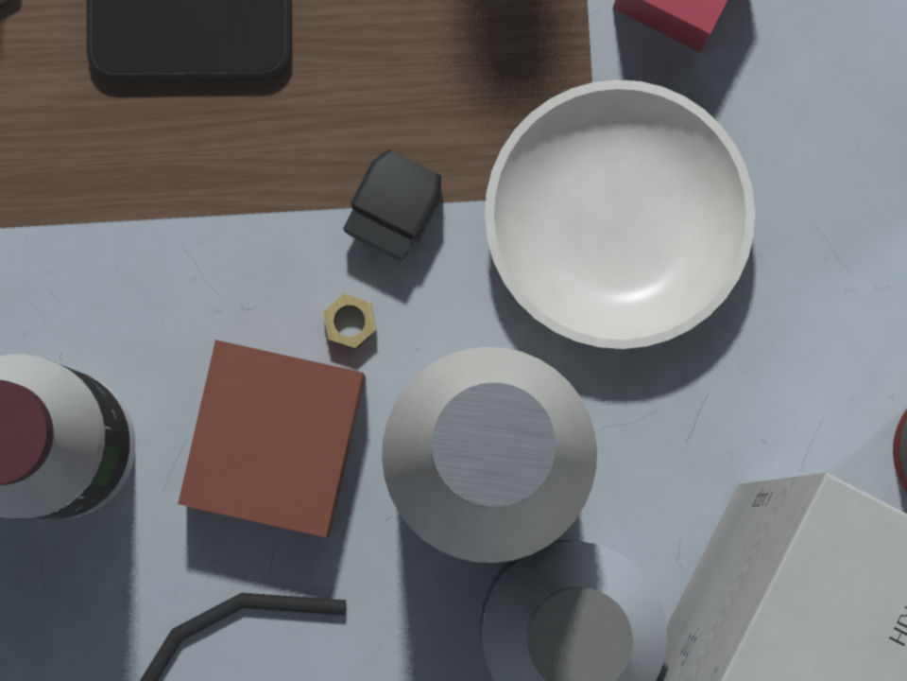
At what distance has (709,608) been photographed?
73.5 cm

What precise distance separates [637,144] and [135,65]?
169 millimetres

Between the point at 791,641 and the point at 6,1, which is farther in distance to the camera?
the point at 6,1

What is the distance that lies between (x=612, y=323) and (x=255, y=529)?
0.449 feet

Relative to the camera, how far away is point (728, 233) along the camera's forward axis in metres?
0.828

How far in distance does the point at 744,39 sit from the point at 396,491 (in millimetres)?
239

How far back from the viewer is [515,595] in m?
0.742

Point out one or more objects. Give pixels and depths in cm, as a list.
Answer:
- block [272, 439]: 81.1 cm
- bottle [489, 454]: 60.5 cm

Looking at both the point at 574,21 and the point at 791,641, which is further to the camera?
the point at 574,21

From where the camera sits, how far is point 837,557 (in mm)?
631

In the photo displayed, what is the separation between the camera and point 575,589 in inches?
28.19

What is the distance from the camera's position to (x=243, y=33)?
83.8 cm

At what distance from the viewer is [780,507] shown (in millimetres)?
689

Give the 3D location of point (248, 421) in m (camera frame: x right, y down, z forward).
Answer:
(-0.066, 0.026, 0.811)

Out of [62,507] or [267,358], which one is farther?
[267,358]

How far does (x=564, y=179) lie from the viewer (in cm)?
83.8

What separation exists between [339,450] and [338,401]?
1.6 centimetres

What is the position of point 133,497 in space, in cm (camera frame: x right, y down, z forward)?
(-10.6, 5.2, 83.5)
